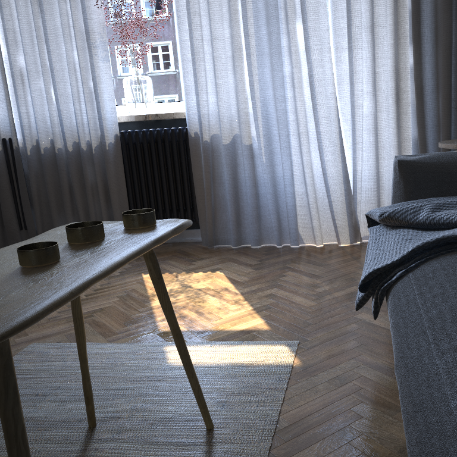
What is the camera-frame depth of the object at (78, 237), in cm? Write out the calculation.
Edges: (19, 259), (155, 210)
Actual span across the line of sight ≈ 28.6 cm
Apparent span = sqrt((155 - 19)^2 + (259 - 210)^2) = 145 px
Focal length ≈ 530 px
Depth = focal length * actual span / apparent span = 530 * 28.6 / 145 = 104.5 cm
